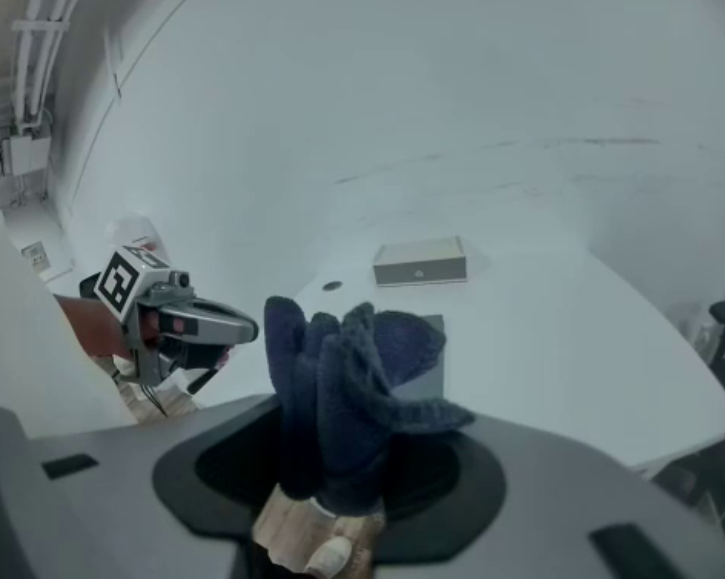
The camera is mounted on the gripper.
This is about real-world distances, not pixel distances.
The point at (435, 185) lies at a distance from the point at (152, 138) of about 1356 millimeters.
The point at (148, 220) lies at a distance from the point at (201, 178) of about 564 millimeters.
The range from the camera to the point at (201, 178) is 809 millimeters.
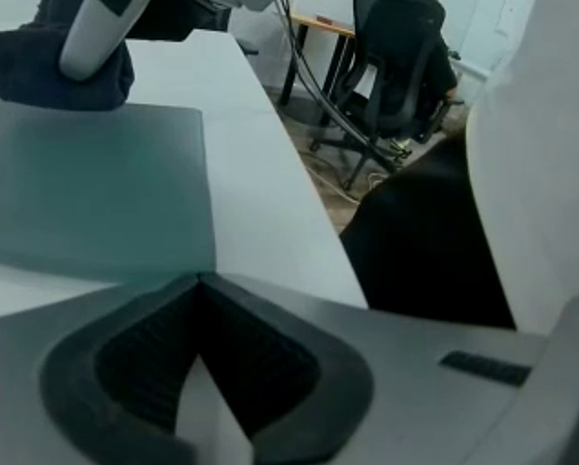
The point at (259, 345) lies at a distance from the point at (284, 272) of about 54 millimeters.
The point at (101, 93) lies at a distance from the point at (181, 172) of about 76 millimeters.
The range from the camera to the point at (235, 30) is 1973 millimeters.
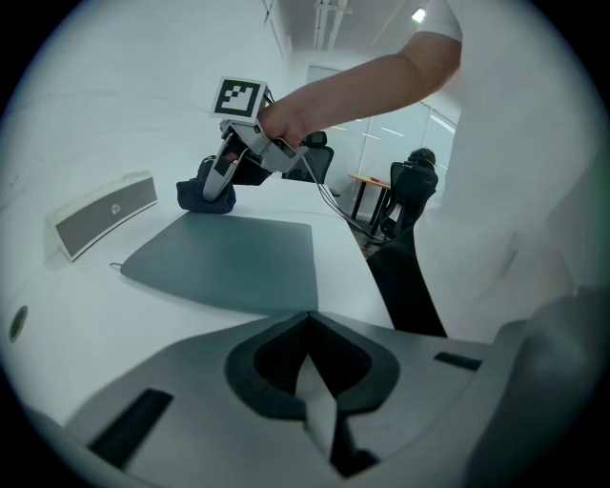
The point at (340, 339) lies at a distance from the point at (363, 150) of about 2781 millimeters.
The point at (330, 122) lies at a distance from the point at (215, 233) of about 234 millimeters.
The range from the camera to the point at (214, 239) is 164 millimeters.
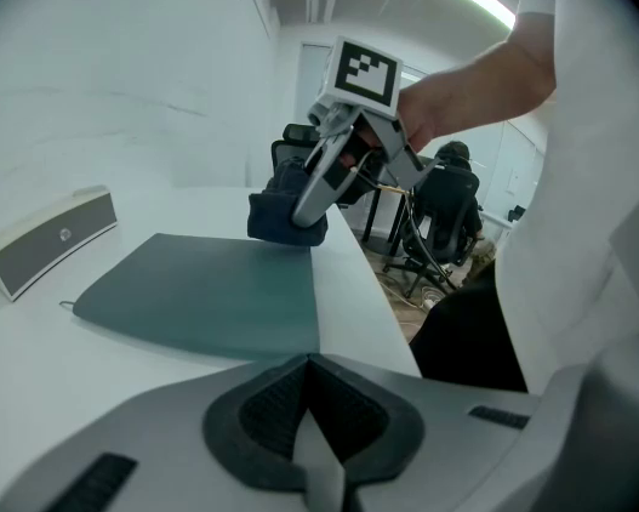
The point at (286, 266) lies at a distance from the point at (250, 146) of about 1502 millimeters.
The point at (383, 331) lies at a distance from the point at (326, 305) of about 52 millimeters.
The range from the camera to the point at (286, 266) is 184 millimeters.
